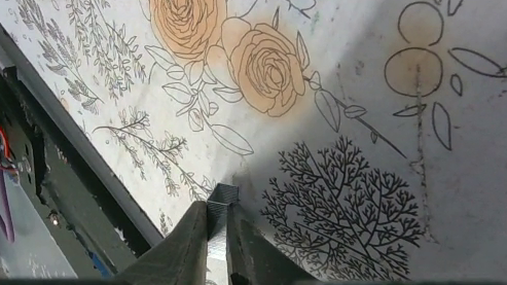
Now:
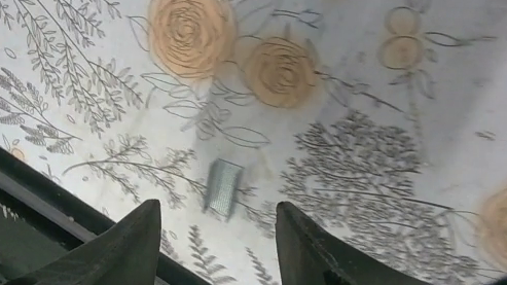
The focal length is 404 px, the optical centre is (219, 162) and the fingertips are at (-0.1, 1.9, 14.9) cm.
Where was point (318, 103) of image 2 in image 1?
[305, 119]
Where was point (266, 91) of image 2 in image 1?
[252, 90]
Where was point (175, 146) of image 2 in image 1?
[171, 131]
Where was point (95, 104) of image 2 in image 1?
[111, 69]
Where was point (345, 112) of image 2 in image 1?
[334, 139]
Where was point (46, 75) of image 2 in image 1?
[78, 32]
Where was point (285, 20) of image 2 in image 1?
[275, 2]
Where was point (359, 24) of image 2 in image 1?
[361, 20]
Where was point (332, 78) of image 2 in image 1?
[323, 90]
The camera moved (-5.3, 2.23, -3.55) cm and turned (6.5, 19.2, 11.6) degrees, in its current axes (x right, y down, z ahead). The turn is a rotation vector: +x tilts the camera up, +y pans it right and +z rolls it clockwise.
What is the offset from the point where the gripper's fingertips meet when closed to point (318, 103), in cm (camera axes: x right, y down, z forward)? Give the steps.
In image 1: (305, 119)
Lens distortion: small
Corrected for the turn = (305, 119) rotated by (-6.5, -19.2, -11.6) degrees = (163, 163)
Parallax in x = 163 - 318 = -155 px
Pixels from centre = 163 - 219 = -56 px
Depth = (focal length · move right - pixels from centre · move ahead) / parallax = (404 · (-5.3) - (-56) · (-3.55)) / (-155) = (-2141.2 - 198.8) / (-155) = -2340 / (-155) = 15.1 cm
Right of the camera = (x - centre x) · depth / focal length = (318 - 219) · 15.1 / 404 = 3.7 cm
Down from the camera = (y - centre y) · depth / focal length = (103 - 162) · 15.1 / 404 = -2.2 cm
From the fingertips = (right, down, depth) - fingertips = (3.7, -2.2, 15.1) - (-0.1, 1.9, 14.9) = (3.8, -4.1, 0.2) cm
Would closing now pinch that exact spot? no
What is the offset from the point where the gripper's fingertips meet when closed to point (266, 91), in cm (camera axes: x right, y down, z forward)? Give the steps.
In image 1: (252, 90)
Lens distortion: small
Corrected for the turn = (252, 90) rotated by (-6.5, -19.2, -11.6) degrees = (105, 144)
Parallax in x = 105 - 266 = -161 px
Pixels from centre = 105 - 219 = -114 px
Depth = (focal length · move right - pixels from centre · move ahead) / parallax = (404 · (-5.3) - (-114) · (-3.55)) / (-161) = (-2141.2 - 404.7) / (-161) = -2545.9 / (-161) = 15.8 cm
Right of the camera = (x - centre x) · depth / focal length = (266 - 219) · 15.8 / 404 = 1.8 cm
Down from the camera = (y - centre y) · depth / focal length = (91 - 162) · 15.8 / 404 = -2.8 cm
From the fingertips = (right, down, depth) - fingertips = (1.8, -2.8, 15.8) - (-0.1, 1.9, 14.9) = (1.9, -4.7, 0.9) cm
Would closing now pinch that exact spot? no
